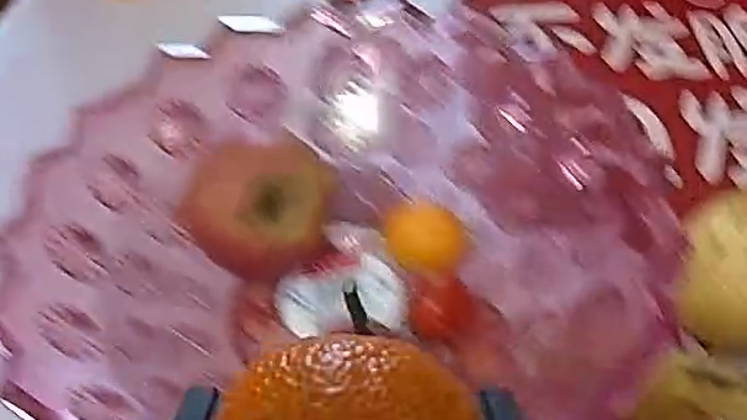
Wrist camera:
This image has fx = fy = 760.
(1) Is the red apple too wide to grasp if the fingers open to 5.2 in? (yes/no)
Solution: No
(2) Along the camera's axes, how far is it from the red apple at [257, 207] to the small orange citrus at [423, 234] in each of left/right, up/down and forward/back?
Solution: Right by 2.7 in, down by 0.4 in, forward by 0.4 in
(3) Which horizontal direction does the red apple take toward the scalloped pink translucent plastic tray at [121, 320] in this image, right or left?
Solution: Left
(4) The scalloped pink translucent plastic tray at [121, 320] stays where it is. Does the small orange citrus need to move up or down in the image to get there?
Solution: Down
